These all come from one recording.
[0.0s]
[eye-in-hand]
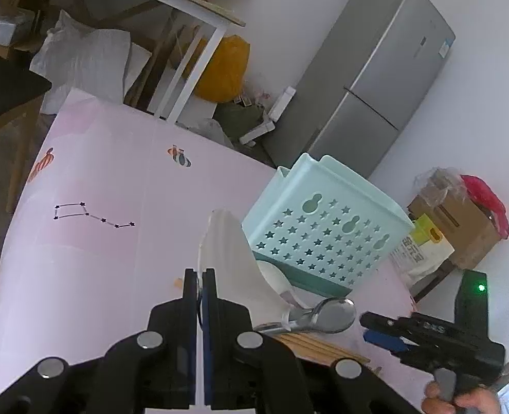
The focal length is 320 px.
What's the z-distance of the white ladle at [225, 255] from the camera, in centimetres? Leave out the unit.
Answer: 15.8
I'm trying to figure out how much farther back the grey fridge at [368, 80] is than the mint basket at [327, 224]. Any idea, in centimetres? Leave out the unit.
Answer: 141.9
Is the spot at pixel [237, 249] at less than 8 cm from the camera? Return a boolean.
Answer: False
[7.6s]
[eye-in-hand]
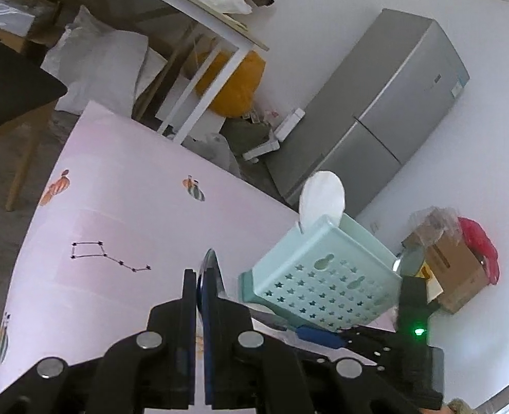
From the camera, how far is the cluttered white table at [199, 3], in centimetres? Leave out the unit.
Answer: 73.6
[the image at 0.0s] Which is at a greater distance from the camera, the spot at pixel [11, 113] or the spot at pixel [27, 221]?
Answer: spot at pixel [11, 113]
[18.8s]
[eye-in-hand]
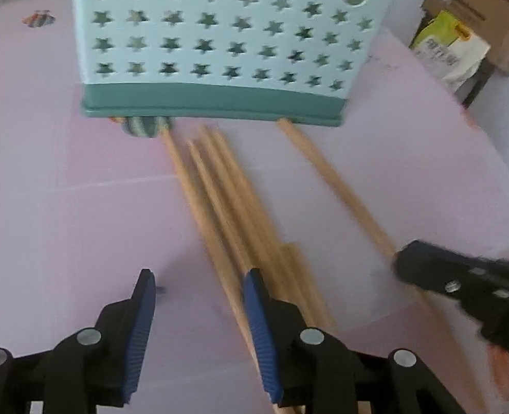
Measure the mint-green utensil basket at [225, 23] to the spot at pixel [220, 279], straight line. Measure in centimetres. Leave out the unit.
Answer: 12.9
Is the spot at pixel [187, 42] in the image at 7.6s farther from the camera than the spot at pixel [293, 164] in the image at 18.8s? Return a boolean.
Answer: True
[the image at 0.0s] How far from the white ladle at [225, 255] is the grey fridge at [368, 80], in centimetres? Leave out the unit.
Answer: 193.1
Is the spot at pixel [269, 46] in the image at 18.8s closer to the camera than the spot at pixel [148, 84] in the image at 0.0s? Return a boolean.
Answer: True
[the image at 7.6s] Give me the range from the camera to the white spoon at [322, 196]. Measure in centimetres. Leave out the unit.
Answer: 31.7
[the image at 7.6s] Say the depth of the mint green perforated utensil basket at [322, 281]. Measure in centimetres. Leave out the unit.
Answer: 34.4
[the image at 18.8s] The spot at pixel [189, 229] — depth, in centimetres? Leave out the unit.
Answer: 14.6
